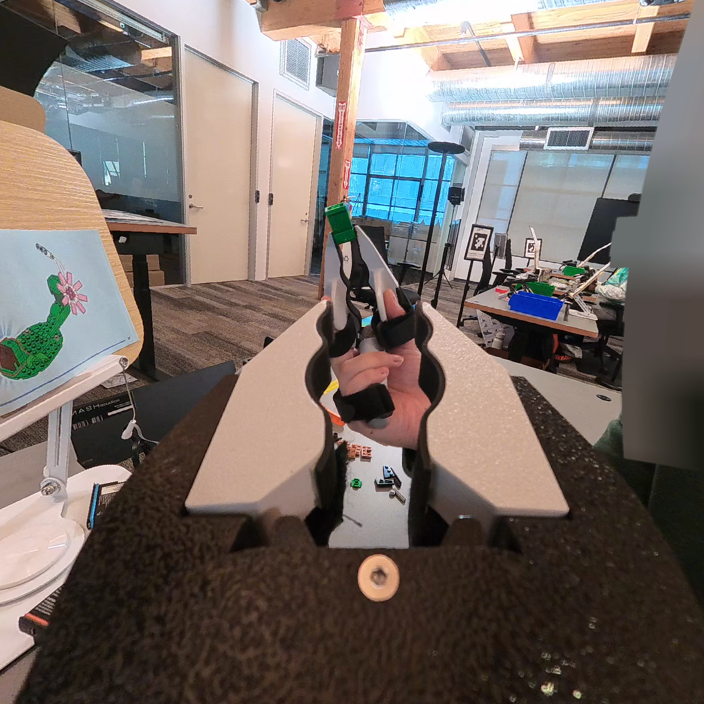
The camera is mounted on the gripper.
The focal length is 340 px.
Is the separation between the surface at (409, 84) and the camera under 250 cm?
No.
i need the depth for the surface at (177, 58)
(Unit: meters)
3.333 m.
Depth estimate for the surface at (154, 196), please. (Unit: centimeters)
366.2 cm.
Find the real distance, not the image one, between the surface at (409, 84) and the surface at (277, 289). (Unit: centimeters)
330.5 cm.
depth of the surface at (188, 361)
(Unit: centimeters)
231.2 cm.
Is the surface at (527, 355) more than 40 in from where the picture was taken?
Yes.
